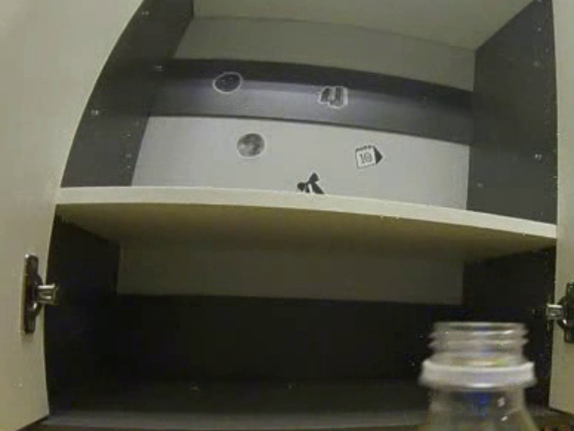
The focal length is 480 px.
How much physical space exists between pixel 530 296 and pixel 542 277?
0.030m

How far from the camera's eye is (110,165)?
1.673 ft

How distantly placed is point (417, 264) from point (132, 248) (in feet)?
1.223

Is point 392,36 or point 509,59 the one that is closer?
point 509,59

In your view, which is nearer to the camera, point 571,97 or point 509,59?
point 571,97

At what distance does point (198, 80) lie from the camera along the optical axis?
2.205 feet

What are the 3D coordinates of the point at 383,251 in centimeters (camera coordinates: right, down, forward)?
(11.4, 4.7, 54.6)

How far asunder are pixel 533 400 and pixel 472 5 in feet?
2.038

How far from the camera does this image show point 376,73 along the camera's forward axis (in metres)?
0.701

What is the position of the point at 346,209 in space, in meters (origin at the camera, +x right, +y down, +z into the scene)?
(0.045, -0.005, 0.360)

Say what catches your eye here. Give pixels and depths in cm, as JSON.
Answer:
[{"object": "grey cabinet", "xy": [296, 216], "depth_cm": 38.9}]

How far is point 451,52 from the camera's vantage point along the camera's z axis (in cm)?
72.9

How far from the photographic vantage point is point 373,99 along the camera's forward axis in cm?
68.8

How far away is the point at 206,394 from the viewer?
0.443m

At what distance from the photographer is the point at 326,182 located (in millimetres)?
653

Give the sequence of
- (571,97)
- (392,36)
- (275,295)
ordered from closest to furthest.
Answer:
(571,97) < (275,295) < (392,36)

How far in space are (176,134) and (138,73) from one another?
140 millimetres

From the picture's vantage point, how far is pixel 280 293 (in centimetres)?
58.2
